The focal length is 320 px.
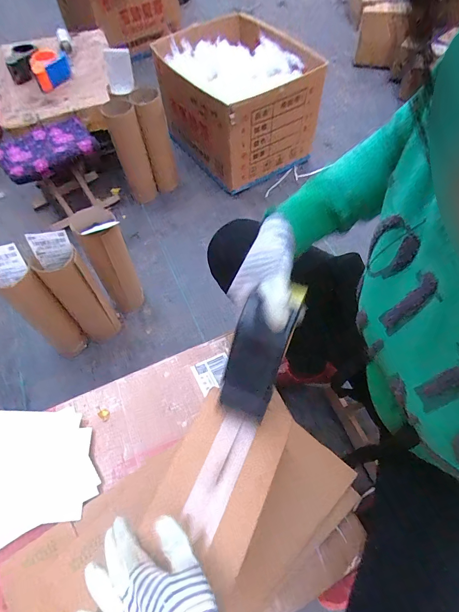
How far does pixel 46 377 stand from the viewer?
82.5 cm

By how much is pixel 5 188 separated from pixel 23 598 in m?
1.30

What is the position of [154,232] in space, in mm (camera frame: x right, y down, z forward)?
(-258, -236, 1156)

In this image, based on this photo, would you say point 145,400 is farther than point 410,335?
Yes

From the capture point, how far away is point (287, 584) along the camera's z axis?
1.250 feet

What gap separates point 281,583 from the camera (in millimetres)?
376

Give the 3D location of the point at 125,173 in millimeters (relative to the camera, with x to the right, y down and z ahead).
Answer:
(-398, -490, 1330)

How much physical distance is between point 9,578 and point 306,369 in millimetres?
639

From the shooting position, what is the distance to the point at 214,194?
53.51 inches

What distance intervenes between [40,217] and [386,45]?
187.2 cm

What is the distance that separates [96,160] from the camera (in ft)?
3.91

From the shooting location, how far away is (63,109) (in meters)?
1.19

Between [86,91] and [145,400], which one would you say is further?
[86,91]

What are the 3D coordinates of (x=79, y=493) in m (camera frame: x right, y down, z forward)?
(-0.236, 0.299, 0.464)

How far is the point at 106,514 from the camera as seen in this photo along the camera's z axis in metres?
0.43

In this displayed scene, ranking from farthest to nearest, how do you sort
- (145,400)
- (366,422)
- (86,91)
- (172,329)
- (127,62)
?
(86,91) > (127,62) > (172,329) > (366,422) > (145,400)

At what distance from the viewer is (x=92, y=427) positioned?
53.1cm

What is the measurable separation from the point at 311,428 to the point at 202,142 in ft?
3.54

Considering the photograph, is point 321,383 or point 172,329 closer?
point 321,383

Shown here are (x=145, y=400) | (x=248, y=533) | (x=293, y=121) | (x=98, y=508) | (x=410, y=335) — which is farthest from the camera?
(x=293, y=121)

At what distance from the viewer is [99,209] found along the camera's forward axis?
1.20 meters

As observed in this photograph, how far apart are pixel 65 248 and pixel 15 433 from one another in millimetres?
388

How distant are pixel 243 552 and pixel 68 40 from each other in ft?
5.72
